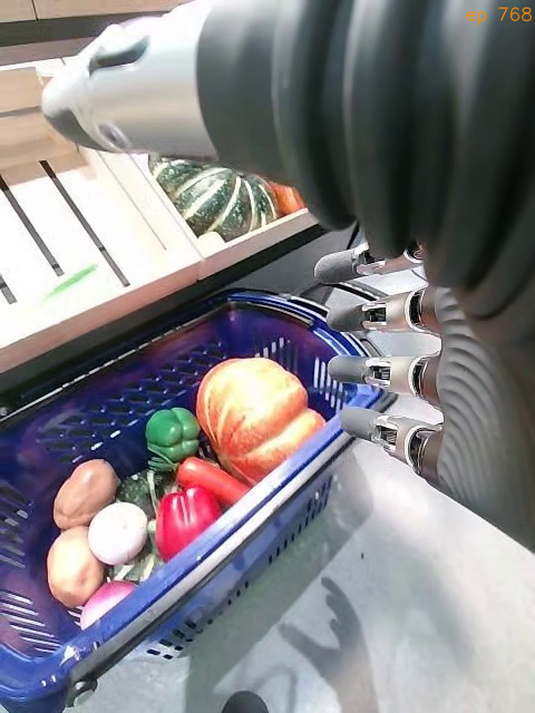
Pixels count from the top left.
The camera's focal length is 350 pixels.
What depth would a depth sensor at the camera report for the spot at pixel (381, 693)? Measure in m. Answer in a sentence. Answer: The spot at pixel (381, 693) appears at a camera distance of 0.478 m.
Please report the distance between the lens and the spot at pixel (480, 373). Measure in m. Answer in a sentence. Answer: Seen from the camera, the spot at pixel (480, 373) lies at a depth of 0.074 m.
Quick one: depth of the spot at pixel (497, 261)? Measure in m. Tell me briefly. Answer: The depth of the spot at pixel (497, 261) is 0.053 m.
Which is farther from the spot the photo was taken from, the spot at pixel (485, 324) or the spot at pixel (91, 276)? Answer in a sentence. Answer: Ranking the spot at pixel (485, 324) and the spot at pixel (91, 276) by depth, the farther comes out as the spot at pixel (91, 276).
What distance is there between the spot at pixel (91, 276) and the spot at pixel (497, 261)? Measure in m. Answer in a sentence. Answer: Taking depth into account, the spot at pixel (91, 276) and the spot at pixel (497, 261) are 0.526 m apart.
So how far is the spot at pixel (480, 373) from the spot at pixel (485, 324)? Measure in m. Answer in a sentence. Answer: The spot at pixel (480, 373) and the spot at pixel (485, 324) are 0.014 m apart.
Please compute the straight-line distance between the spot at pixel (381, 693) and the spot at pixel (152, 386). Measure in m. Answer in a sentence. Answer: In the real scene, the spot at pixel (381, 693) and the spot at pixel (152, 386) are separated by 0.529 m, point to point.
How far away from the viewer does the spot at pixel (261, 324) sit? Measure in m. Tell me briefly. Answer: The spot at pixel (261, 324) sits 0.577 m from the camera.
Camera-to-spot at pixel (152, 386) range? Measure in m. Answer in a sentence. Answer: The spot at pixel (152, 386) lies at roughly 0.544 m from the camera.
